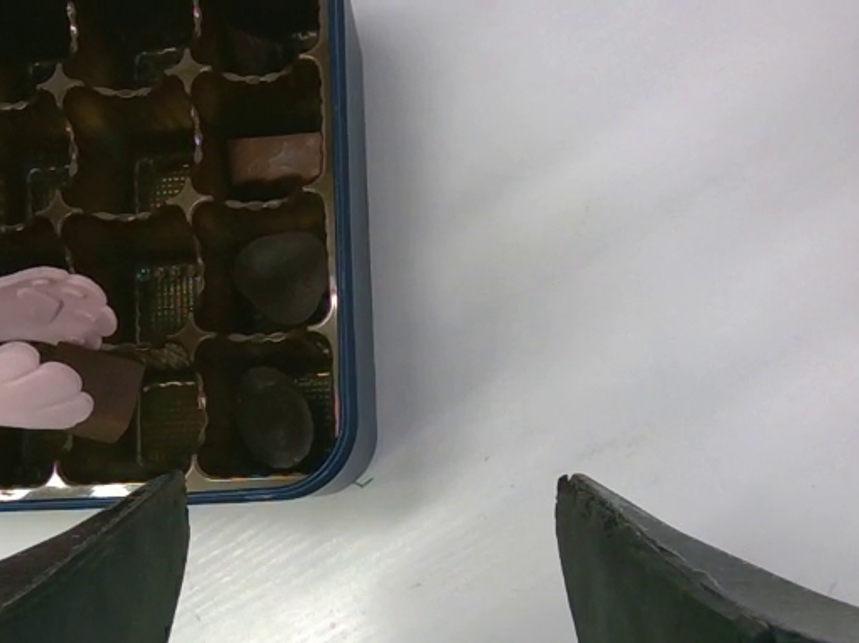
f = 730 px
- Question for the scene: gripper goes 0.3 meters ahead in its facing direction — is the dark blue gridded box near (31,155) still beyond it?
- no
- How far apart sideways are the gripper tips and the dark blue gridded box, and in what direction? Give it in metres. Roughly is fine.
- left: 0.13 meters
